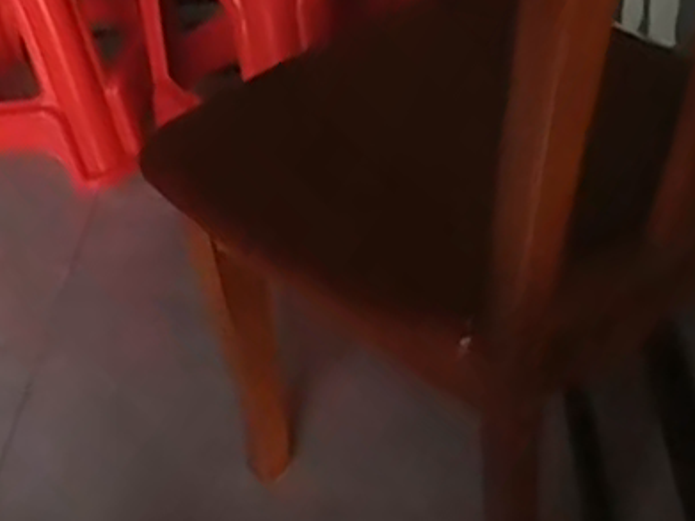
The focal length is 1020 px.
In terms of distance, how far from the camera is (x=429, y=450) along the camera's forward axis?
3.646 feet

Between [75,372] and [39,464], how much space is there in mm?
130

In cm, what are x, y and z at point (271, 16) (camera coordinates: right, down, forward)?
(-8.8, -28.2, 117.6)

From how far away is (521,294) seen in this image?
0.599 meters

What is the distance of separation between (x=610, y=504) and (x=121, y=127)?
2.833 feet

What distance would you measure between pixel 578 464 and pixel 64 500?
1.806 feet

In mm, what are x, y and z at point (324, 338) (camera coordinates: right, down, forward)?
(-25, 85, 1123)

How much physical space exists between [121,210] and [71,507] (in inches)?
20.58

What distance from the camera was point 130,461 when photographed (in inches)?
46.40

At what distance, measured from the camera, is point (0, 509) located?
1.107 meters

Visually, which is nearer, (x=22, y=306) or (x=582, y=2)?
(x=582, y=2)

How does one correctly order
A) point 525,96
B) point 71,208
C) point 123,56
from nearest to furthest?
point 525,96
point 71,208
point 123,56

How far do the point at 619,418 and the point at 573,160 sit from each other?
608 millimetres

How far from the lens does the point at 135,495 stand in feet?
3.761

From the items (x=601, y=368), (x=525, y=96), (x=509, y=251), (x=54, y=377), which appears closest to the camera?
(x=525, y=96)

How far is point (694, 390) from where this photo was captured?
1052mm

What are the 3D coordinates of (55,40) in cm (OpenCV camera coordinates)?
(-39.4, -29.8, 138.5)

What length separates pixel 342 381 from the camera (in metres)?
1.128

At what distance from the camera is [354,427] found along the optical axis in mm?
1137

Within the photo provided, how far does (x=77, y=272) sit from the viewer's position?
1411 millimetres

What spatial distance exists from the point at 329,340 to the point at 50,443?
13.39 inches

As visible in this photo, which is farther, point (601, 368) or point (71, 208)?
point (71, 208)

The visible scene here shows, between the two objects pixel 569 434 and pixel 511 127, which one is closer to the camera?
pixel 511 127
